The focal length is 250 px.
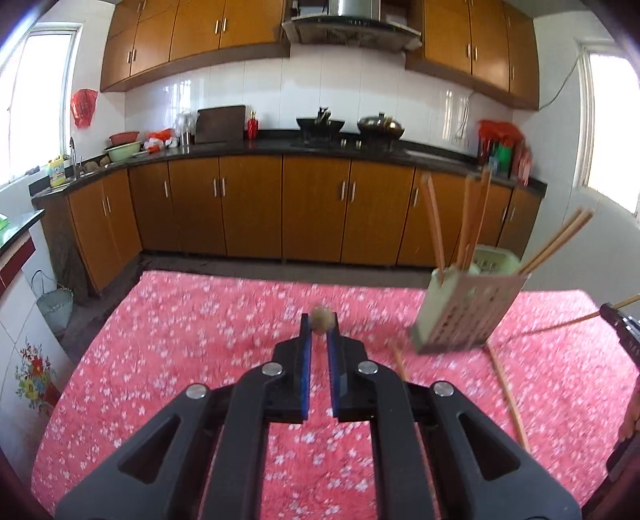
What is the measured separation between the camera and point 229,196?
1.39 meters

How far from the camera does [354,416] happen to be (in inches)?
2.62

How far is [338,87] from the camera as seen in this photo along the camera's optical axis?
1508 millimetres

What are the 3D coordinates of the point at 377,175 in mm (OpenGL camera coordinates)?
(332, 486, -1315)

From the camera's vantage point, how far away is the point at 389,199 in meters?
1.38

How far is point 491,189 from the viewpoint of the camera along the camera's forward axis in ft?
4.25

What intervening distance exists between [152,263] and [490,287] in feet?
6.45

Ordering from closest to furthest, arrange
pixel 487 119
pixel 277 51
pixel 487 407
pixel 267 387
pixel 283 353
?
pixel 267 387, pixel 283 353, pixel 487 407, pixel 277 51, pixel 487 119

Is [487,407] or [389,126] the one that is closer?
[487,407]

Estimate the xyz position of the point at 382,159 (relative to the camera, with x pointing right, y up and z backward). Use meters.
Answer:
(0.356, 0.570, -1.264)

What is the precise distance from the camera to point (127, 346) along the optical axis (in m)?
0.26

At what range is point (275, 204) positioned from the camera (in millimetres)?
1414

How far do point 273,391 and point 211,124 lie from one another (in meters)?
2.06

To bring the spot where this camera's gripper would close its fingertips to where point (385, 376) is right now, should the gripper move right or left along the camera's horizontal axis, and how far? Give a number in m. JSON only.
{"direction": "right", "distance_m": 0.022}

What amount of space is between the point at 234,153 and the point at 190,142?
769 millimetres

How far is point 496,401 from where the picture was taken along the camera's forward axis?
0.732 ft

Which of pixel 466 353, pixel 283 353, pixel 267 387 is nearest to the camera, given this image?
pixel 267 387

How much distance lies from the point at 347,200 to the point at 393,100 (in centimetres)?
98.2

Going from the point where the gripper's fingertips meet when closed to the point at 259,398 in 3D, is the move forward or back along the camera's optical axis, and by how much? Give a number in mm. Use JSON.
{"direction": "back", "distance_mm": 67}

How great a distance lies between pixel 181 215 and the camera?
56.91 inches

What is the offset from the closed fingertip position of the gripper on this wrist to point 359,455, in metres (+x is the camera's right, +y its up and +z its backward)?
(0.041, -0.159, -0.057)

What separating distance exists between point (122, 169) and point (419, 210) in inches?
79.51

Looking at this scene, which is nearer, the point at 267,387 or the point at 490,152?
the point at 267,387

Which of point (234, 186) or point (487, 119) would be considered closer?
point (234, 186)

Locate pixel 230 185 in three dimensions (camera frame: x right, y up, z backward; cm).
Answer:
(-52.3, 45.4, -135.0)

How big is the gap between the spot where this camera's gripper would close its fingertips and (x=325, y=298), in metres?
0.27

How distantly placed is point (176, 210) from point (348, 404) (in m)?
1.71
